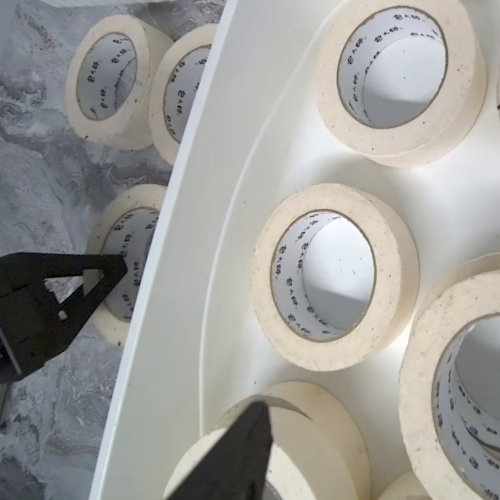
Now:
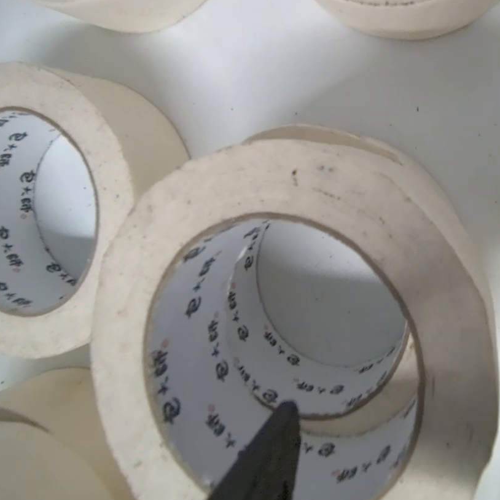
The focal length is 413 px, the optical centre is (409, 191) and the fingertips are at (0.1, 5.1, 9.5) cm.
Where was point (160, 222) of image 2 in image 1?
[456, 306]
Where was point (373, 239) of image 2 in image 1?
out of view
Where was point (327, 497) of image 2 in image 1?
out of view
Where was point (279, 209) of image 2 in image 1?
out of view
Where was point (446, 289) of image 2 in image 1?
out of view
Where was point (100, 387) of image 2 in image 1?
[401, 396]
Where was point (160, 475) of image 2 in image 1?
[432, 459]
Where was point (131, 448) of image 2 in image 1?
[415, 438]
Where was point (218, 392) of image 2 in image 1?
[452, 417]
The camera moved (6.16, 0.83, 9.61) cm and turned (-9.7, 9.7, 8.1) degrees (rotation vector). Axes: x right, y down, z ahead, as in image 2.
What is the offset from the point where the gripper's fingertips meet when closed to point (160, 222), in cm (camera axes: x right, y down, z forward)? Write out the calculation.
Same point in image 1: (456, 306)
Lens distortion: small
With the camera's turn undone = (456, 306) rotated by (9.7, -9.7, -8.1) degrees = (396, 230)
Disparity in x = 396 - 160 = 236 px
Pixels from centre = 396 - 409 = -13 px
Depth = (focal length × move right - pixels from centre × move ahead) / disparity = (413 × 6.16 - (-13) × 9.61) / 236 = (2544.08 - (-124.93)) / 236 = 2669.01 / 236 = 11.3 cm
Right of the camera = (x - centre x) × depth / focal length = (160 - 409) × 11.3 / 413 = -6.8 cm
Down from the camera = (y - centre y) × depth / focal length = (222 - 191) × 11.3 / 413 = 0.8 cm
From the fingertips = (right, down, depth) - fingertips = (-6.8, 0.8, 11.3) - (0.1, 5.1, 9.5) = (-6.9, -4.3, 1.8) cm
Between the fingers? no
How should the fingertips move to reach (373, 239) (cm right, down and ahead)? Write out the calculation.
Same point in image 1: out of view, so can't triangulate
Depth ≈ 10.3 cm
Right of the camera = (x - centre x) × depth / focal length = (373 - 409) × 10.3 / 413 = -0.9 cm
Down from the camera = (y - centre y) × depth / focal length = (239 - 191) × 10.3 / 413 = 1.2 cm
From the fingertips = (right, down, depth) - fingertips = (-0.9, 1.2, 10.3) - (0.1, 5.1, 9.5) = (-1.0, -3.9, 0.8) cm
Between the fingers? no
